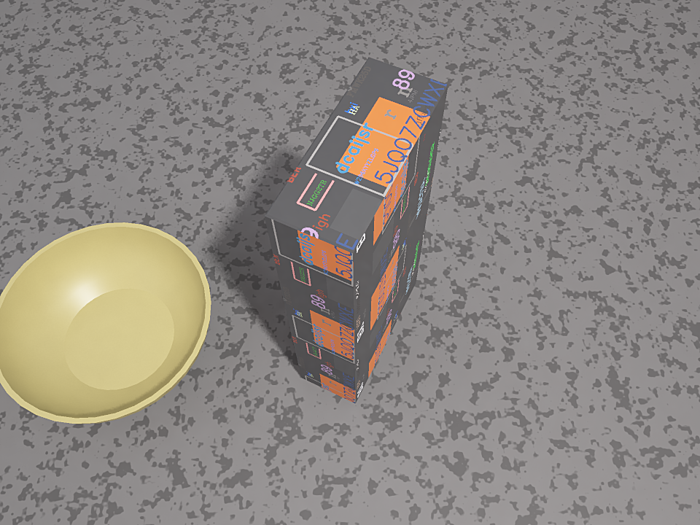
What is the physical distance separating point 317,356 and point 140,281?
144 millimetres

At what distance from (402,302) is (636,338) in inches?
5.74

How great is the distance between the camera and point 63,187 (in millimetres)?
469

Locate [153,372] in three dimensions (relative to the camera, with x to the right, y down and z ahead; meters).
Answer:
(-0.118, 0.066, 0.398)

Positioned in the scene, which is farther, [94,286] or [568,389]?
[94,286]

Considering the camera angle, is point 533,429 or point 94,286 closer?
point 533,429

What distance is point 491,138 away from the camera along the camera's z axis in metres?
0.486

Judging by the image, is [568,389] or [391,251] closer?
[391,251]

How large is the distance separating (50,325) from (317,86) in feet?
0.846

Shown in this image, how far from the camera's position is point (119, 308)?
1.374 feet

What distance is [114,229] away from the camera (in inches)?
16.17

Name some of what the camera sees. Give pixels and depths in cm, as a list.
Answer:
- box [356, 223]: 24.0 cm

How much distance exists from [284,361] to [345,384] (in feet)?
0.174

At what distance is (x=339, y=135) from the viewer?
25.9 centimetres

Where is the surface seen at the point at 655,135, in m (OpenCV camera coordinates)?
(0.223, -0.093, 0.486)

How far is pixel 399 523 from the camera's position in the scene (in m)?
0.359

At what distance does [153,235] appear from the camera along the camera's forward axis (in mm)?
410

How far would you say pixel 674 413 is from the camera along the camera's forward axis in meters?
0.387
